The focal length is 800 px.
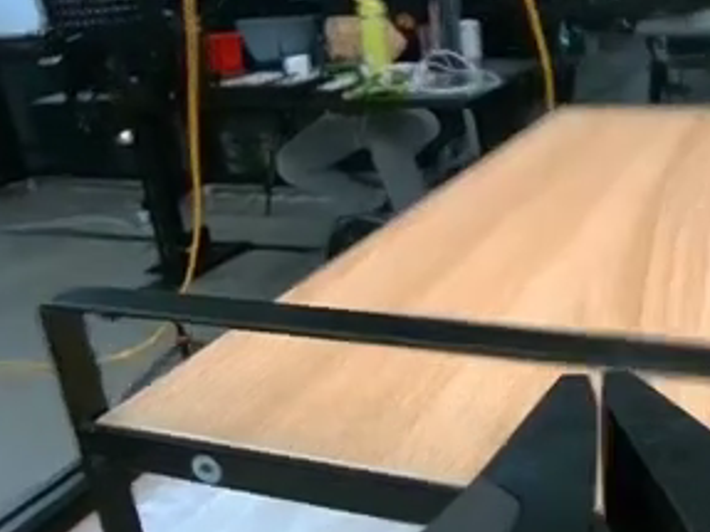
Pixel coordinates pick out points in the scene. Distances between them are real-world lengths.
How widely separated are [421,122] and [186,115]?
34.21 inches

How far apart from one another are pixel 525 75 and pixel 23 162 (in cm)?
266.3

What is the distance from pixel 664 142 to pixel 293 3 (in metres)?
2.93

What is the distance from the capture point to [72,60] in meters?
2.76

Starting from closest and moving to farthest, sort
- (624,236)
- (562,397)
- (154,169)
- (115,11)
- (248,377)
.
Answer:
(562,397) < (248,377) < (624,236) < (115,11) < (154,169)

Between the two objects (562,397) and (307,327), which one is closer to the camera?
(562,397)

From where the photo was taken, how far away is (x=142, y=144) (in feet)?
9.22

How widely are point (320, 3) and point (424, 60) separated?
2.418 feet

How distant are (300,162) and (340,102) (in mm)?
1239

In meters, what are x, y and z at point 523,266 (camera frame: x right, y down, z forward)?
(0.055, 0.000, 0.257)

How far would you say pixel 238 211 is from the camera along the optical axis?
3999 mm

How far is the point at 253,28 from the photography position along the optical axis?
8.982 ft

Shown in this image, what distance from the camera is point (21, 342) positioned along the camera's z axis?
2.86 metres

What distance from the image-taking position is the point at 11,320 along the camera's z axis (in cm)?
305.6

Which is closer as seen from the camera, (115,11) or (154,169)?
(115,11)

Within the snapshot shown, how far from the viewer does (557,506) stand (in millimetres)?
66

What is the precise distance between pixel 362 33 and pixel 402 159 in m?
0.69

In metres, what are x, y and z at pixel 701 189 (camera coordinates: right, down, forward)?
(0.143, -0.032, 0.312)

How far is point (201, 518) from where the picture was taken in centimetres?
40.9

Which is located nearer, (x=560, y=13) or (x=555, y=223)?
(x=555, y=223)

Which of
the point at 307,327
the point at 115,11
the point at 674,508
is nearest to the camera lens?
the point at 674,508

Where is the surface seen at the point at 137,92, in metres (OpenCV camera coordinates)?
(-0.646, -0.530, 2.616)

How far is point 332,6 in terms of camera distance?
3.00 m
